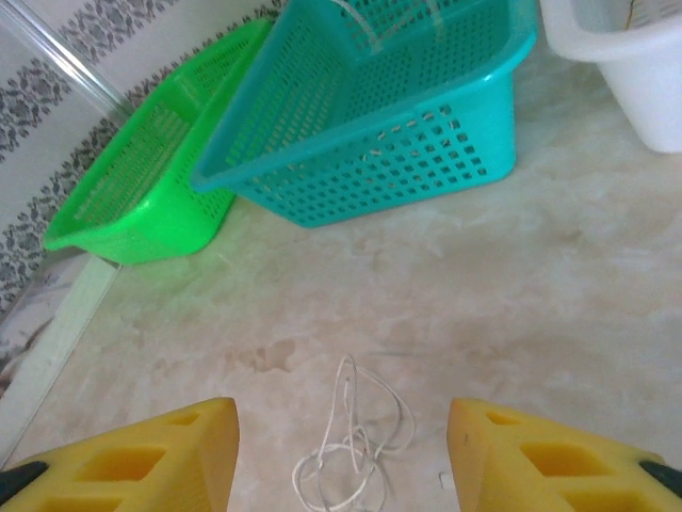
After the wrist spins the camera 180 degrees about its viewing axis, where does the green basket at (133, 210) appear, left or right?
Right.
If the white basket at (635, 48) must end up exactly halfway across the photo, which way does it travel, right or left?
Left.
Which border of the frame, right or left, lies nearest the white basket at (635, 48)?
Right.
